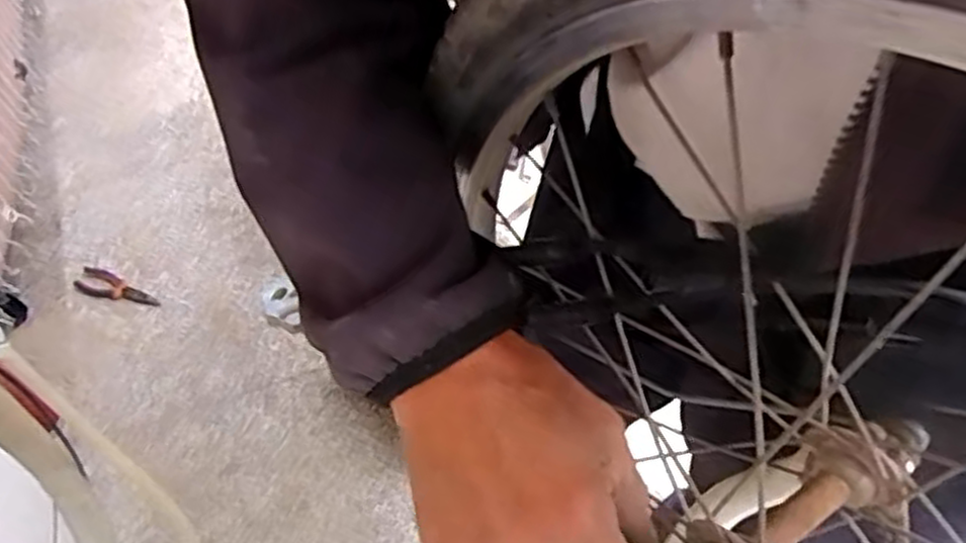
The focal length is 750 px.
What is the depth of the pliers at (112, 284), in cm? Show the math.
Edges: (73, 286), (158, 300)
Physical span parallel to the image plane ≈ 17.6 cm
Span in pixels = √((158 − 73)² + (300 − 286)²) = 86 px
Distance from the camera = focal length × physical span ÷ span in pixels = 750 × 17.6 ÷ 86 = 153.5 cm
